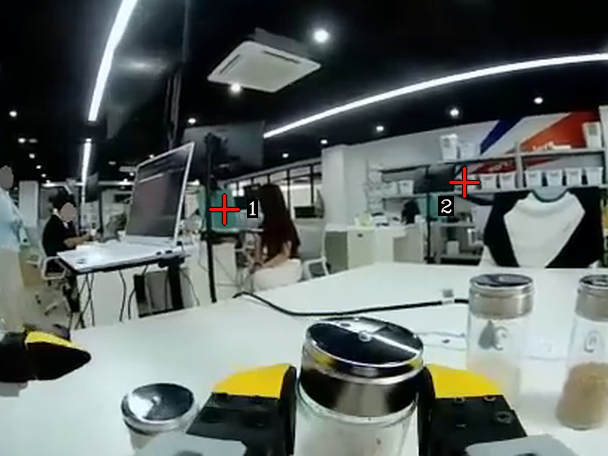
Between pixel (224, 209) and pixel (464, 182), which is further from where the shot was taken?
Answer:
pixel (464, 182)
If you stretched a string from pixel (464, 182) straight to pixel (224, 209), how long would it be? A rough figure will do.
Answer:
4.2 m
